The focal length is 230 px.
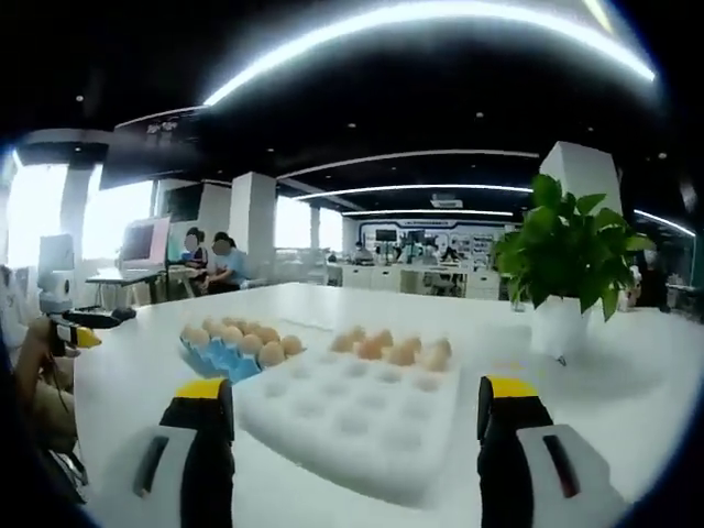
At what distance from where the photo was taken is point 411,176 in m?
4.653

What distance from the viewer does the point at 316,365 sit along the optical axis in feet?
0.990

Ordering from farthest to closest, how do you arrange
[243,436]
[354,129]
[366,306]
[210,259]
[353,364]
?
[354,129], [210,259], [366,306], [353,364], [243,436]

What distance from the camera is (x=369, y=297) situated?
38.59 inches

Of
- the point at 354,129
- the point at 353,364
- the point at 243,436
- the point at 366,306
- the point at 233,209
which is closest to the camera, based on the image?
the point at 243,436

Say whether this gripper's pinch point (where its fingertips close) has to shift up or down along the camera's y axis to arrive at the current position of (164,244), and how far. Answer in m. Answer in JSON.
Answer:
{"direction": "up", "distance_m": 0.170}

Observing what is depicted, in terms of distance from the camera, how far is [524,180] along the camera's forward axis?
378.9cm

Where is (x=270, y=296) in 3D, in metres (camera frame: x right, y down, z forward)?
(-0.359, 0.104, 0.927)

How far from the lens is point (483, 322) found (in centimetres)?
60.8

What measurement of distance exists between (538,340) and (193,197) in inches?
94.47

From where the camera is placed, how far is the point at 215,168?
3665 millimetres

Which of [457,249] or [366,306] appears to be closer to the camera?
[366,306]

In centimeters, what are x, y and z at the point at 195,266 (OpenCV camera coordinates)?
(-179.6, -5.7, 215.6)

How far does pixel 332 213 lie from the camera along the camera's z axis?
20.270 ft

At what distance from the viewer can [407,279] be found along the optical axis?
3.007 meters

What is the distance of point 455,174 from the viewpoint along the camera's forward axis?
422.4 centimetres

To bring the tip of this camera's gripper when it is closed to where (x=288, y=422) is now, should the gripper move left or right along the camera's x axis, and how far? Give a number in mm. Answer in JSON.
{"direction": "left", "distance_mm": 76}

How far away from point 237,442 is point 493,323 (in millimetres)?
686

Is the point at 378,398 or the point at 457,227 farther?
the point at 457,227

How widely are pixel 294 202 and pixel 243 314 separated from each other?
5.430 meters

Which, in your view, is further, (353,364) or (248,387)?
(353,364)

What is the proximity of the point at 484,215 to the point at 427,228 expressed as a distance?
155.5 centimetres

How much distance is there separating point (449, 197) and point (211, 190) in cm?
562.8

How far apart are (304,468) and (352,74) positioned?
8.975ft

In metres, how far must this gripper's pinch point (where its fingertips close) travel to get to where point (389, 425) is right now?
0.109

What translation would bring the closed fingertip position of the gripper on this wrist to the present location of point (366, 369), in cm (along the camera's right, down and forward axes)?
(0.4, 7.8, 17.1)

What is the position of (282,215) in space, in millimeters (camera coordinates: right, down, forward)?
(-1805, -1400, 5402)
